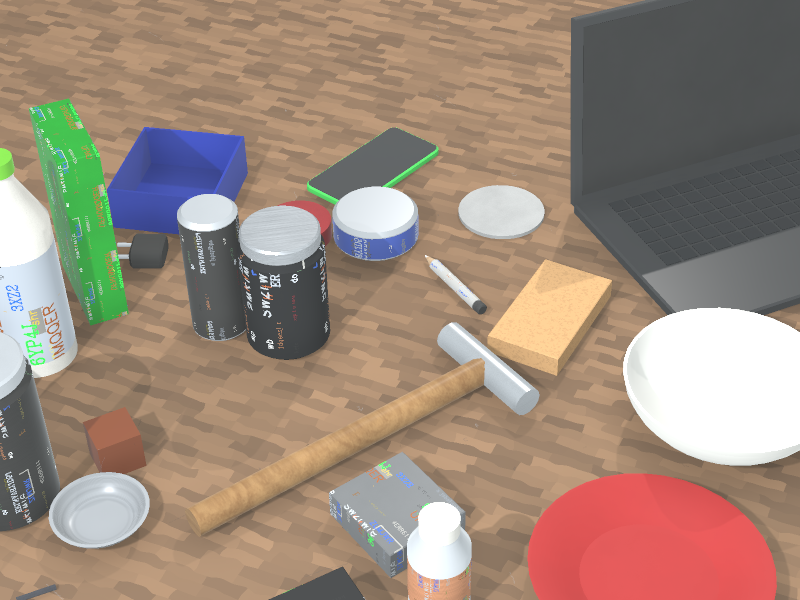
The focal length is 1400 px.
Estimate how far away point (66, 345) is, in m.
1.254
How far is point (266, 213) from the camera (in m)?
1.229
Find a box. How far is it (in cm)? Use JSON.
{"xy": [550, 317], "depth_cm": 127.4}
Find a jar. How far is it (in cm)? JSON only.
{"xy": [284, 282], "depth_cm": 120.2}
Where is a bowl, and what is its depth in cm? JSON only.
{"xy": [99, 510], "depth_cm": 112.6}
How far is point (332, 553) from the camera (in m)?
1.094
